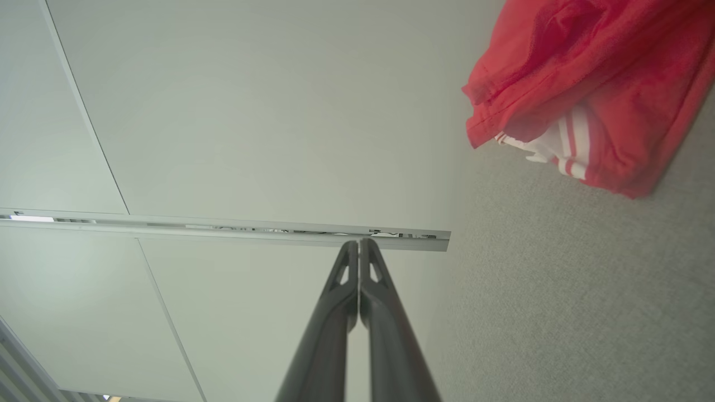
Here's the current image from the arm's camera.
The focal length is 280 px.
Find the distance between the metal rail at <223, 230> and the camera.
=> 82.4 centimeters
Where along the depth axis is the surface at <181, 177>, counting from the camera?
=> 75.9 centimeters
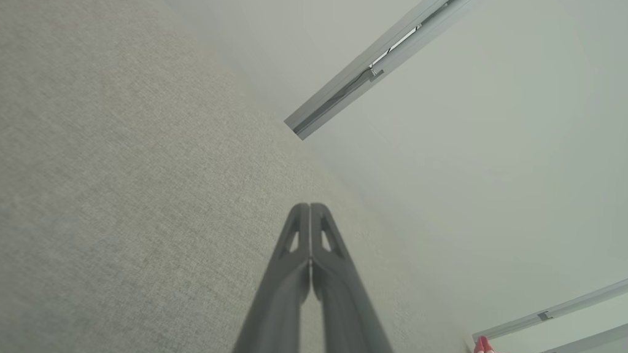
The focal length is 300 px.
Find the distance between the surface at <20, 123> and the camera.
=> 13.9 centimeters
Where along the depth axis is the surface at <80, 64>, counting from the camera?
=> 18.3 centimeters
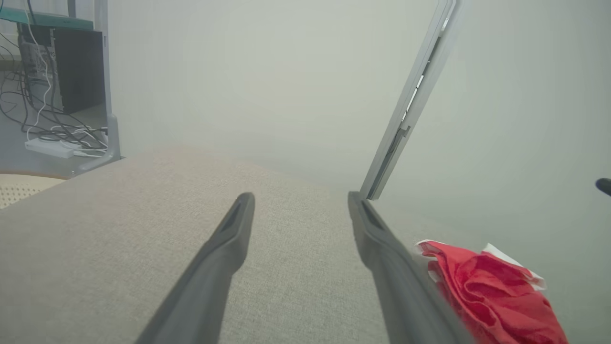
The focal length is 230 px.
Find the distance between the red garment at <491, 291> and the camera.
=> 23.2 centimeters
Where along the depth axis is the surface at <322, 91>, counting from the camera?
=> 67.6 centimeters
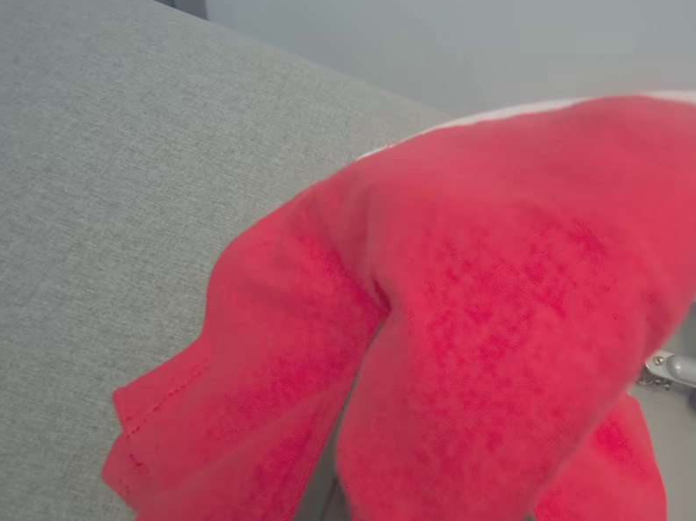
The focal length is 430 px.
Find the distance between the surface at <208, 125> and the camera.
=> 28.2 centimeters
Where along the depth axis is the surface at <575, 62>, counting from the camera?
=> 47.2 centimeters
